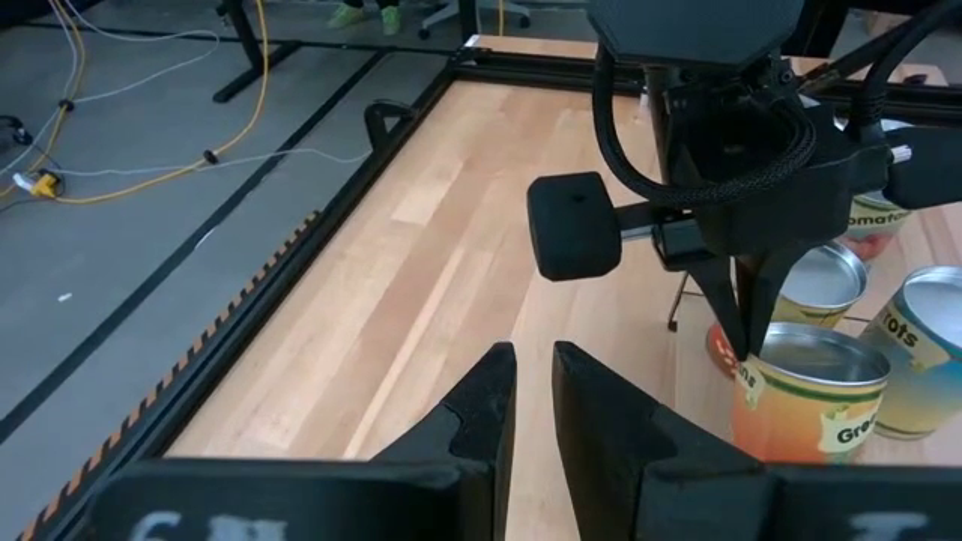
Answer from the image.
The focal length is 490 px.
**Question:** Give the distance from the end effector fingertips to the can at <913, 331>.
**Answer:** 28.7 cm.

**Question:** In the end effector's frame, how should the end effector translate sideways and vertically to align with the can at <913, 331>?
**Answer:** Right: 23.3 cm, then down: 6.8 cm.

